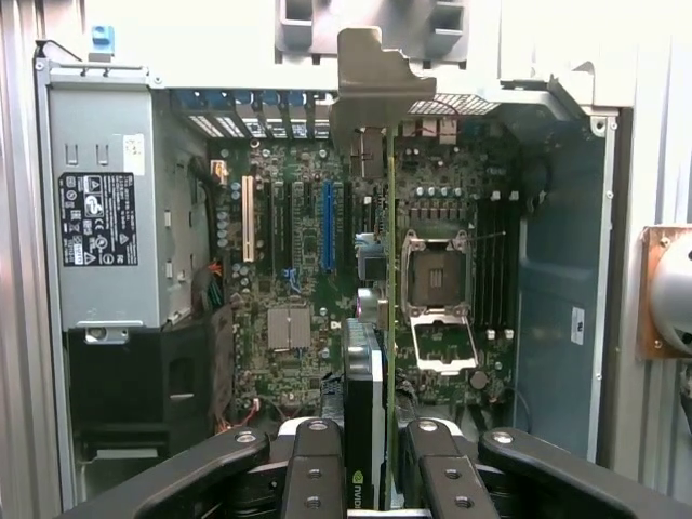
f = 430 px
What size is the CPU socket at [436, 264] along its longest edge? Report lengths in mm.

141 mm.

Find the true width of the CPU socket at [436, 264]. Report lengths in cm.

Probably around 7.5 cm.

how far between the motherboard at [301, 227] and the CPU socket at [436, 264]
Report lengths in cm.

They're about 14.9 cm apart.

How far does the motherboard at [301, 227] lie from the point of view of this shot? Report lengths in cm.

The camera is 44.6 cm from the motherboard at [301, 227].

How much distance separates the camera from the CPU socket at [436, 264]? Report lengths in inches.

Around 18.0 in.

